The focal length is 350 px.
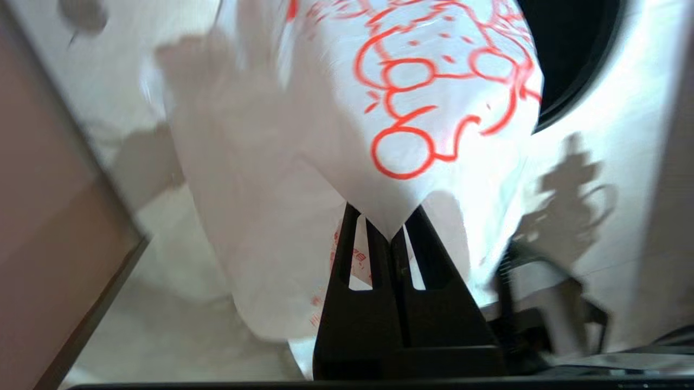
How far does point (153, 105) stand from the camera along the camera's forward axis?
0.57m

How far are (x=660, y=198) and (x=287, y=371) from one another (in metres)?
1.00

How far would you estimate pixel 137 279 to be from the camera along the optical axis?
69.7 centimetres

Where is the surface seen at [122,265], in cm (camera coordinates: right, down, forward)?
(-36.3, 11.1, 56.8)

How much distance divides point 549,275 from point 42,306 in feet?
2.20

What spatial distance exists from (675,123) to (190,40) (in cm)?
100.5

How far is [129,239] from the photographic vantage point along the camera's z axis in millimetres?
606

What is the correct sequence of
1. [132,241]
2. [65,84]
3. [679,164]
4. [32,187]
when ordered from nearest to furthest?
[32,187], [65,84], [132,241], [679,164]

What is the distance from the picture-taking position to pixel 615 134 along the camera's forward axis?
77.1 centimetres

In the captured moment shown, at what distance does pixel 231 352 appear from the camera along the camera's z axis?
80.6 centimetres

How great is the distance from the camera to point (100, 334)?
0.73 m

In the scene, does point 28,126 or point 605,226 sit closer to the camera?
point 28,126

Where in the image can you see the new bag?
[347,108]

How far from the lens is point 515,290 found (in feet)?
1.72

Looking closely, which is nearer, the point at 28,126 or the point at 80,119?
the point at 28,126

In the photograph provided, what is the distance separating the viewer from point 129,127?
1.864ft

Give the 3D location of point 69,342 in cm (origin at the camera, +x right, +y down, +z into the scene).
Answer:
(-34.2, 18.0, 43.2)

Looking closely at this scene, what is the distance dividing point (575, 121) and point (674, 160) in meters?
0.32
